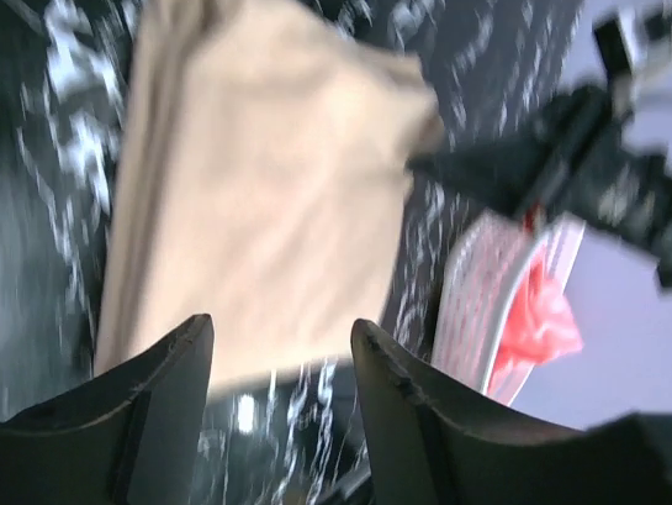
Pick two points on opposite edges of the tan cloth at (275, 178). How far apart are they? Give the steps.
Physical span ≈ 21.0 cm
Edge pixels: (245, 382), (301, 5)
Apparent span = √((301 - 245)² + (382 - 5)²) = 381 px
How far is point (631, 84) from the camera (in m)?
0.30
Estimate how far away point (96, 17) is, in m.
0.19
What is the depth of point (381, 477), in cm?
10.7
